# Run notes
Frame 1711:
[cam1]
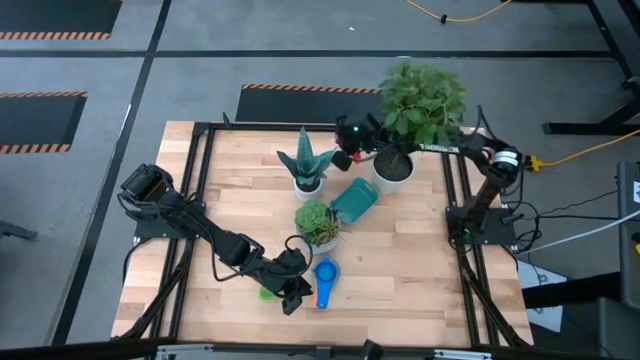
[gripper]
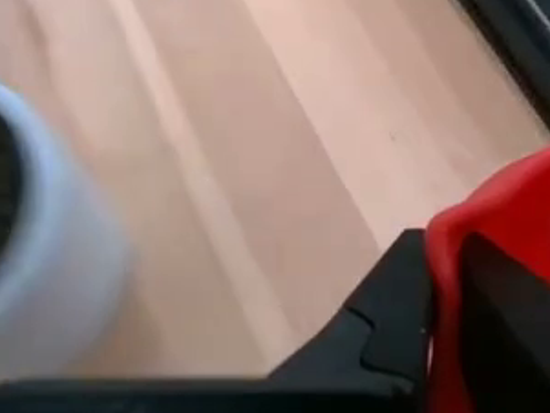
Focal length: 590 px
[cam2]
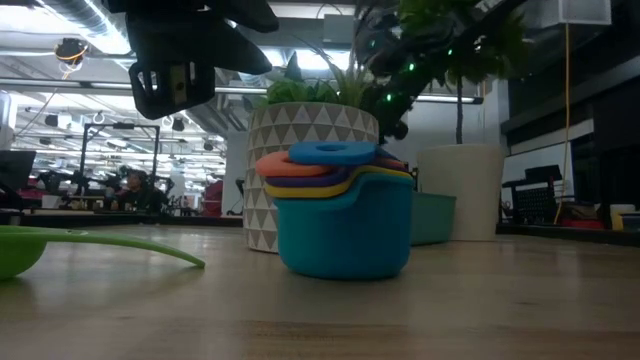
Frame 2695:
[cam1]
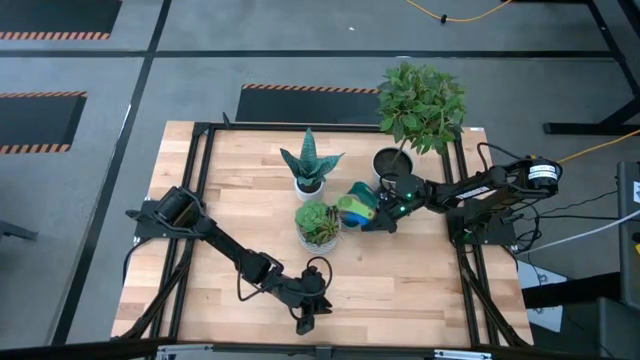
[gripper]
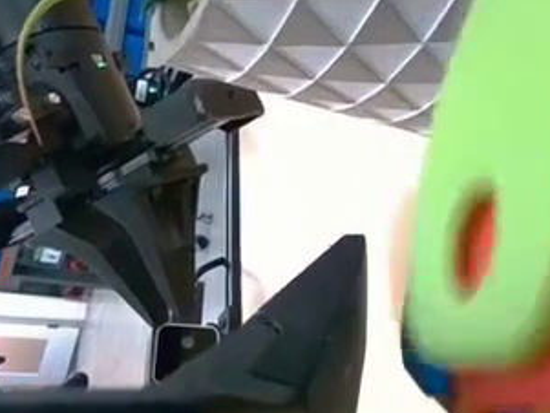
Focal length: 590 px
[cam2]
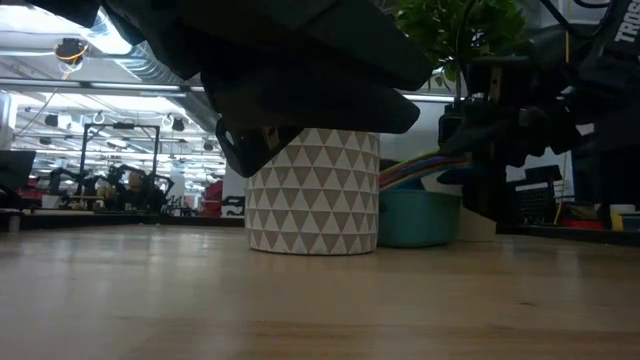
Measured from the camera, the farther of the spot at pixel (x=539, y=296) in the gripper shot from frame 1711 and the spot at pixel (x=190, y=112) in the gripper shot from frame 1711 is the spot at pixel (x=190, y=112) in the gripper shot from frame 1711.
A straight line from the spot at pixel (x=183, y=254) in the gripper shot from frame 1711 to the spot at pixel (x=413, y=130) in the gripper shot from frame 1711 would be 11.2cm long.
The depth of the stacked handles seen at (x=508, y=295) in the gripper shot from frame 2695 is 5.4cm.
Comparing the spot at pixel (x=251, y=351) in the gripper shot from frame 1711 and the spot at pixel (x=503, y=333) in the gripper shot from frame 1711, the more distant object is the spot at pixel (x=251, y=351) in the gripper shot from frame 1711.
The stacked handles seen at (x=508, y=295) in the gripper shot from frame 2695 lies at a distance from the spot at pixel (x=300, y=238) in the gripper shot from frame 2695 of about 31.8cm.
